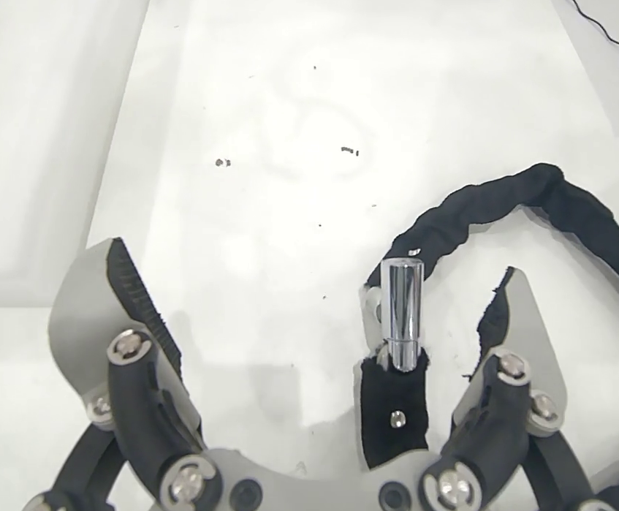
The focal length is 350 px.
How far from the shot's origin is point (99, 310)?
0.08m

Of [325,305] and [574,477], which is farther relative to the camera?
[325,305]

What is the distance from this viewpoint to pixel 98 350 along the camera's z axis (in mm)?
81

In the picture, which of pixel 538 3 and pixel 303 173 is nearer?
pixel 303 173

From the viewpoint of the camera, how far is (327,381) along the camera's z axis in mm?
172

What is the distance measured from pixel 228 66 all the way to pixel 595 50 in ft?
5.33

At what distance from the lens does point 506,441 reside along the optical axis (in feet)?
0.23

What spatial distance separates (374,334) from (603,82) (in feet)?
5.09

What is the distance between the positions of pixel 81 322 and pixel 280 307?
0.364 ft

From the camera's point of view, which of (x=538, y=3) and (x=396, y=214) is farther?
(x=538, y=3)

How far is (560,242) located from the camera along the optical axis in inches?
8.18

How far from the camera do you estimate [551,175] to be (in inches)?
7.54

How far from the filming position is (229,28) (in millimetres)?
265

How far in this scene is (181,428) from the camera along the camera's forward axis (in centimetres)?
7.2

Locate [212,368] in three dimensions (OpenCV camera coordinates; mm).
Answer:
(-47, 55, 172)

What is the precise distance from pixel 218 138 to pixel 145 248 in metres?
0.08

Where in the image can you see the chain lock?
(607, 240)

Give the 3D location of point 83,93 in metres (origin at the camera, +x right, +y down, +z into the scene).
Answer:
(-0.129, -0.092, 0.197)
